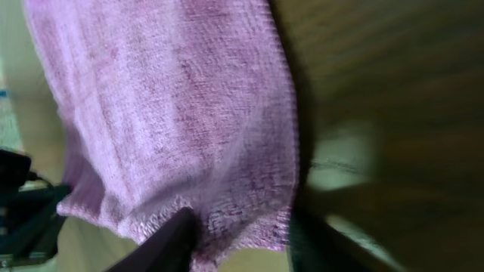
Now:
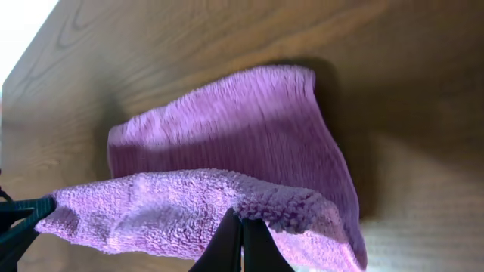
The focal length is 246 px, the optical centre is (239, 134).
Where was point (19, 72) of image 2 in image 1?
out of view
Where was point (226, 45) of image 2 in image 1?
out of view
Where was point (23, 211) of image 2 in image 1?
moved
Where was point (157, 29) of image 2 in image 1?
out of view
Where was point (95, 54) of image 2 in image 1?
out of view
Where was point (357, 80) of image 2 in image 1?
out of view
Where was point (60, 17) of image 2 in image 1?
out of view
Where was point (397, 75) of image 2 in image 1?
out of view
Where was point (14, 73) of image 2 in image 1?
out of view
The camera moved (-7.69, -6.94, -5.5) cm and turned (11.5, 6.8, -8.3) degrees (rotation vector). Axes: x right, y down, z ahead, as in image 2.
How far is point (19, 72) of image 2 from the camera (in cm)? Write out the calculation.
Match in image 1: out of view, so can't triangulate
Depth ≈ 69.0 cm
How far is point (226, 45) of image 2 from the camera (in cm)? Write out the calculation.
Match in image 1: out of view, so can't triangulate
Depth ≈ 22.6 cm
